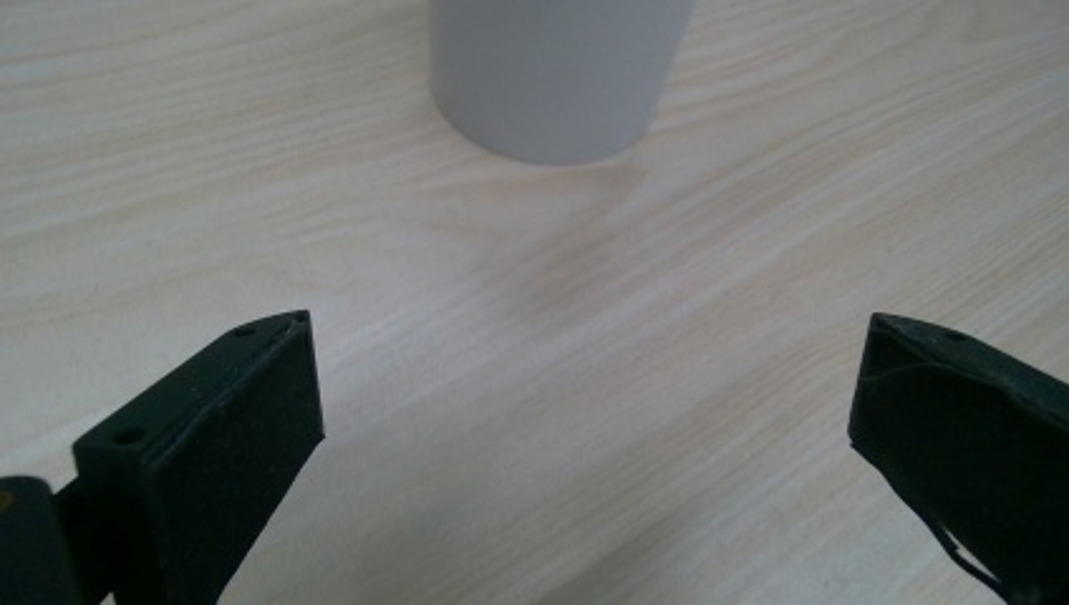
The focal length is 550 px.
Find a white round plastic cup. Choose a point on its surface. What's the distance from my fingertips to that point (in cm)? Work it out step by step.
Where the fingertips would meet: at (581, 339), depth ≈ 11.4 cm
White round plastic cup: at (550, 69), depth ≈ 15.7 cm
Forward = object depth − fingertip depth = 15.7 − 11.4 = 4.3 cm
Right of the fingertips ≈ -0.5 cm
Down from the fingertips ≈ -7.4 cm
Distance = √(forward² + right² + down²) = √(4.3² + (-0.5)² + (-7.4)²) = 8.6 cm
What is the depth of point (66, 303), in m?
0.137
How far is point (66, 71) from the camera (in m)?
0.178
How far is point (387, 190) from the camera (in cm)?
16.8
